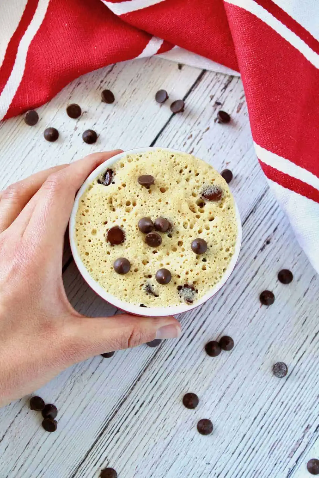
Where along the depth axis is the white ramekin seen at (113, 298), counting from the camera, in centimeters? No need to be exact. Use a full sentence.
The camera is separated from the white ramekin seen at (113, 298) by 39 centimeters.
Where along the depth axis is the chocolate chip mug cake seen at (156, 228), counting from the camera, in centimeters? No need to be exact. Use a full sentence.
The camera is separated from the chocolate chip mug cake seen at (156, 228) by 39 centimeters.
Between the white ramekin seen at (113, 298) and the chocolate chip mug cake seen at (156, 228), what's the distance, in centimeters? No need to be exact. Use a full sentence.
In the real scene, the white ramekin seen at (113, 298) and the chocolate chip mug cake seen at (156, 228) are separated by 4 centimeters, point to point.
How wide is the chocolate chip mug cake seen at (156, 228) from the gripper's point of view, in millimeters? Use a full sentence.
A gripper closing on the chocolate chip mug cake seen at (156, 228) needs an opening of about 87 millimeters.
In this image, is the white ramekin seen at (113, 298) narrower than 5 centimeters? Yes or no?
No.
